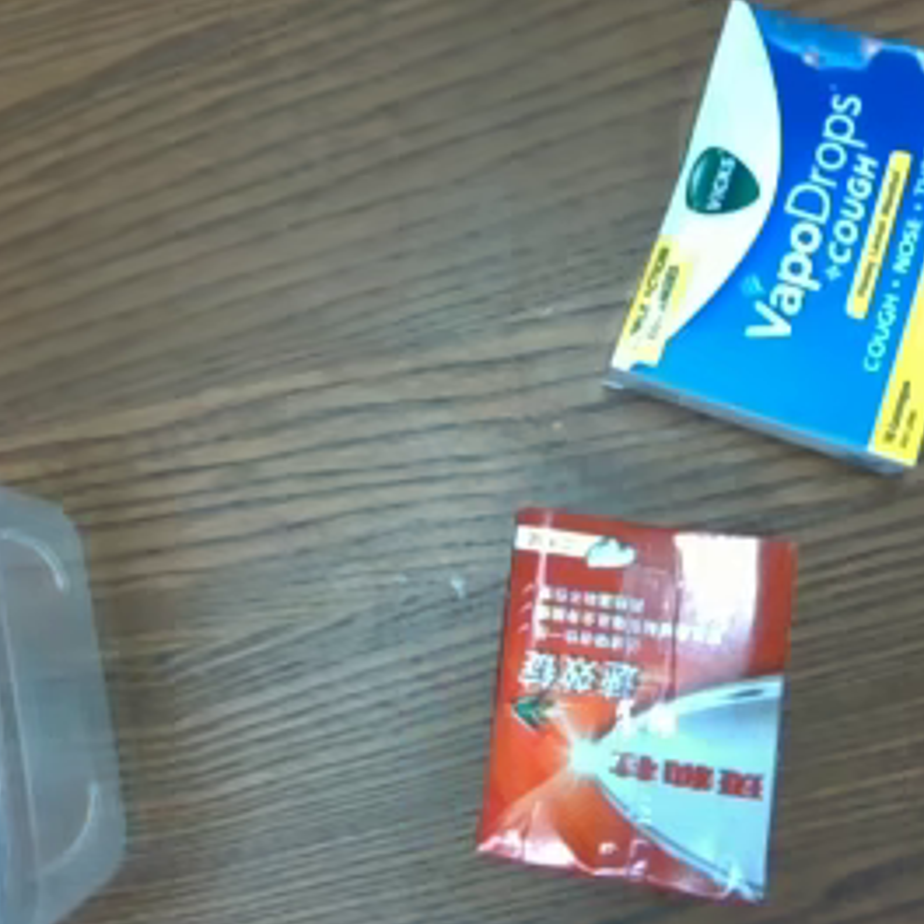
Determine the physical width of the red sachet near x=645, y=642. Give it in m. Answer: Approximately 0.07 m.
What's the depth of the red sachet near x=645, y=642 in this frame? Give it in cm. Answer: Roughly 28 cm from the viewpoint.
